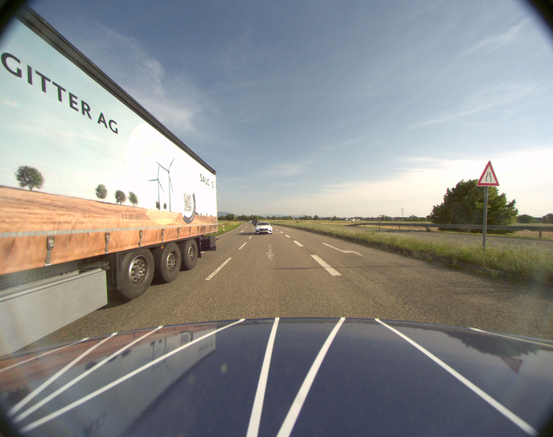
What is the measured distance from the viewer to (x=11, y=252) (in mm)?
1944

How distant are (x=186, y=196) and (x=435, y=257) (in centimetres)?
850

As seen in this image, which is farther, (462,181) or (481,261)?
(462,181)

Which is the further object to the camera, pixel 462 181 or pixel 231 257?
pixel 462 181

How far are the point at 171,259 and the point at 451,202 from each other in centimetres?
2648

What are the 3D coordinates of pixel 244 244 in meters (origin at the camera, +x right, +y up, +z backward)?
(-2.34, -1.67, -13.83)

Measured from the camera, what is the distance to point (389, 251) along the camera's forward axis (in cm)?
885

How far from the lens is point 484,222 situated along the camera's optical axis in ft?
60.8

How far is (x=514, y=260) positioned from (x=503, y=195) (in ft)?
66.4

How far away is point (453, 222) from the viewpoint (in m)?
19.8

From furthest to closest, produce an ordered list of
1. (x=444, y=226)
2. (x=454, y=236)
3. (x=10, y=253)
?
(x=444, y=226)
(x=454, y=236)
(x=10, y=253)

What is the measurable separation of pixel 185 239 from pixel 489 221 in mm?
25976

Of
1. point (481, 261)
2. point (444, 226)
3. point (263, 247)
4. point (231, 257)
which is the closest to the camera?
point (481, 261)

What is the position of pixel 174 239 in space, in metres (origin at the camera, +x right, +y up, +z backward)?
(-2.76, -0.51, -5.19)

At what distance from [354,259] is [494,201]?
67.9 feet

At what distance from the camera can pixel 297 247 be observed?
37.8 feet

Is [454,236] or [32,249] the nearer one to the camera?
[32,249]

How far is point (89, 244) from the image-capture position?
2.78 m

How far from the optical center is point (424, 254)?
710 cm

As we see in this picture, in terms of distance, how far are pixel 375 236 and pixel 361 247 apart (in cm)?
151

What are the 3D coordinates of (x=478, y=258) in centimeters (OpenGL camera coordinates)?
(564, -106, -546)

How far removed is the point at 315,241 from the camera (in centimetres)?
1401

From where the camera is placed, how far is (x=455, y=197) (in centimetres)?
2035
